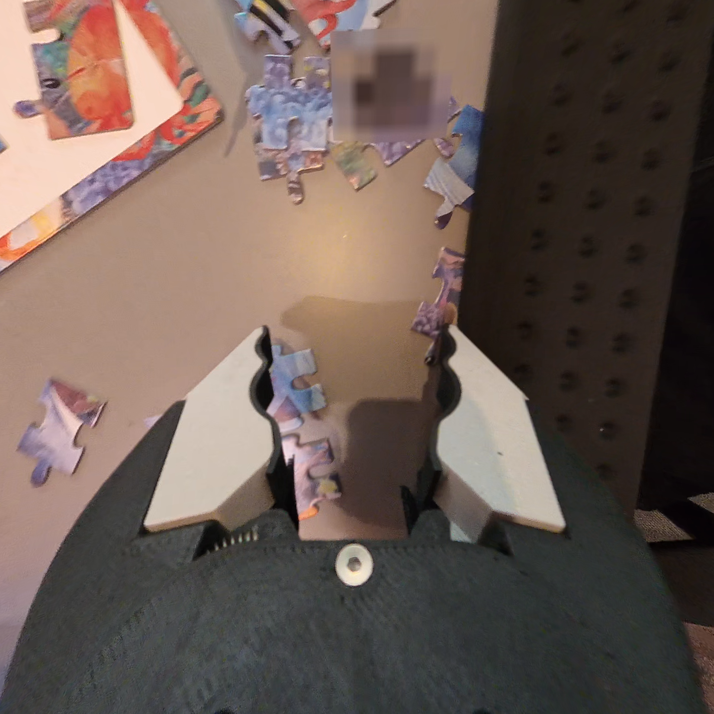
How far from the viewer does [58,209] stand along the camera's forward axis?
0.532 ft

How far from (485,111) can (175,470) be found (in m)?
0.21

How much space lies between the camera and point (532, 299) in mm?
143

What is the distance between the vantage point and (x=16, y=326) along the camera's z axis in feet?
0.55

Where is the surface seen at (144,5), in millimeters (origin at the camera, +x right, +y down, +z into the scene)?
(-110, -182, 155)

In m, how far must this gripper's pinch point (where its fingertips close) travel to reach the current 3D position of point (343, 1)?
0.17

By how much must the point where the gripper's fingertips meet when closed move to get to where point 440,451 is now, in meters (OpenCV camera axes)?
(0.020, 0.038, -0.079)

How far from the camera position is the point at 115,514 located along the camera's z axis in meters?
0.06

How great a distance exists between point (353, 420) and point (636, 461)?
142 mm

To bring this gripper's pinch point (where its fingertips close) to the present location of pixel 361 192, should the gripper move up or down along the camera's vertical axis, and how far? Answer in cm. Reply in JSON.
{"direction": "up", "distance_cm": 7.3}

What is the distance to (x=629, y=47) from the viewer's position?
5.33 inches

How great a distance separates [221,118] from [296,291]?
9.9 centimetres

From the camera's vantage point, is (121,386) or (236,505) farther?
(121,386)

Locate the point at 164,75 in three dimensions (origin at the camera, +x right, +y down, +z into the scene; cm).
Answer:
(-10.2, -14.8, 15.8)

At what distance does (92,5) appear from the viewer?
0.510 feet

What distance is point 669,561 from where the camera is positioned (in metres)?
0.31

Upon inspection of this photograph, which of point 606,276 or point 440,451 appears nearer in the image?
point 440,451

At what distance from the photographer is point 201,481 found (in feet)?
0.22

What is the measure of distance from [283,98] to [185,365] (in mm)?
152

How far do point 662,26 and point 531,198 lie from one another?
0.09 meters

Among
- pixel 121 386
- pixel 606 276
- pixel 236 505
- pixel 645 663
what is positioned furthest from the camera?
pixel 121 386

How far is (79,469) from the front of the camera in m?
0.17

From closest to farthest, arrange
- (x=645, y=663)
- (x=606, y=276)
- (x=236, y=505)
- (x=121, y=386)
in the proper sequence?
(x=645, y=663)
(x=236, y=505)
(x=606, y=276)
(x=121, y=386)

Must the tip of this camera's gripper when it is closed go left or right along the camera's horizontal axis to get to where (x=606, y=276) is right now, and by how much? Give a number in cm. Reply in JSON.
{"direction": "right", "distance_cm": 11.8}

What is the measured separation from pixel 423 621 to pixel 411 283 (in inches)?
5.72

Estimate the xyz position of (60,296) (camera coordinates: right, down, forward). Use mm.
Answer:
(-164, -33, 166)

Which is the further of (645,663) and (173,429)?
(173,429)
